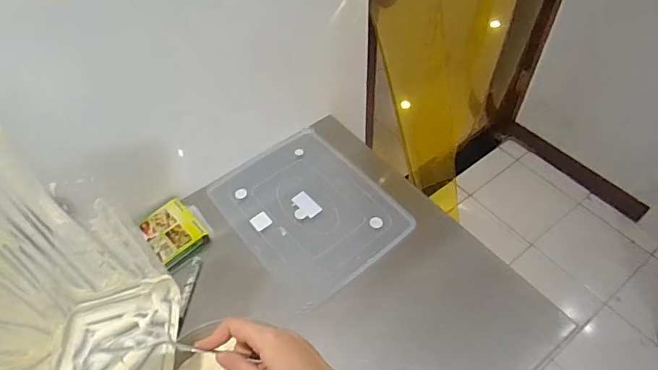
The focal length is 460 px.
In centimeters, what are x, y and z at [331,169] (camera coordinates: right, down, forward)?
(0.6, -3.4, 101.1)

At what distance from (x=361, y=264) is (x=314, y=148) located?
0.30m

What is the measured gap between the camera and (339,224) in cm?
92.2

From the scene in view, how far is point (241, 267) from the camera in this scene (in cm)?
86.7

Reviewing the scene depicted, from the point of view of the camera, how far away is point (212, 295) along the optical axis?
2.733ft

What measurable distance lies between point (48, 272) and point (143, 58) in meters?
0.42

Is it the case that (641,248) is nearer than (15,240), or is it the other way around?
(15,240)

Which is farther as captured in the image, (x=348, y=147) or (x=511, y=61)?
(x=511, y=61)

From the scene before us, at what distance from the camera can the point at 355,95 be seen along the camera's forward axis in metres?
1.12

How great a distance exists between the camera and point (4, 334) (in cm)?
45.3

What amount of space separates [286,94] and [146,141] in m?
0.30

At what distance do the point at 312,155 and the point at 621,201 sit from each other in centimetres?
172.0

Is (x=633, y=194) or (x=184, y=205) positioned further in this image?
(x=633, y=194)

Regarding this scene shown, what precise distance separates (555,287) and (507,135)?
723 mm

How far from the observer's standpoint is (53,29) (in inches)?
26.13

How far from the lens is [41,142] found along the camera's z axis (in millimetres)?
722

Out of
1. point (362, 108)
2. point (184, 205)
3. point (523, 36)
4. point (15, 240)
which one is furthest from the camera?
point (523, 36)

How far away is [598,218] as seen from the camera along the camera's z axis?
200.3cm

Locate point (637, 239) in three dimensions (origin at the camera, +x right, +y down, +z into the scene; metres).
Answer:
(1.325, 0.235, 1.972)

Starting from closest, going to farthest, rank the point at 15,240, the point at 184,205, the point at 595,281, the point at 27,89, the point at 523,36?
the point at 15,240
the point at 27,89
the point at 184,205
the point at 523,36
the point at 595,281

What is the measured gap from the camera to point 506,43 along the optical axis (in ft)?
5.75

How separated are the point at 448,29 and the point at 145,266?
125.7 centimetres

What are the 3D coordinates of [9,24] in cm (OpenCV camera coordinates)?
(-43.2, -21.6, 62.0)
